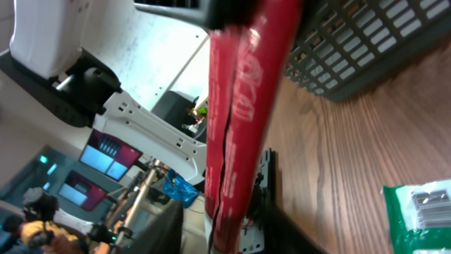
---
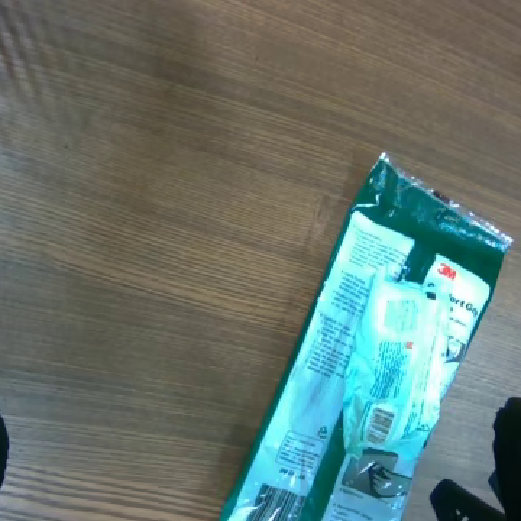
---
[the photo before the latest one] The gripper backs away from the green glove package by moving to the left.
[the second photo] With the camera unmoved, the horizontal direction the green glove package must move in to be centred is left.
